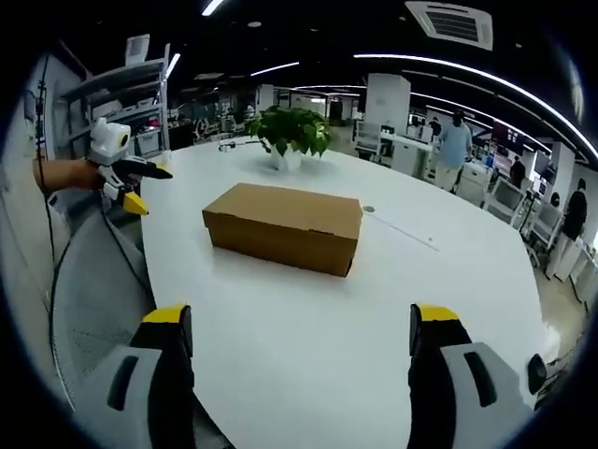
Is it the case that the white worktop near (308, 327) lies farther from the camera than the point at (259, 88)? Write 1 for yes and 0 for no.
0
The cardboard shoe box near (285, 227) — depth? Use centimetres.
~32.5 cm
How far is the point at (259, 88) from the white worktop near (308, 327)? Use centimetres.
~705.6 cm
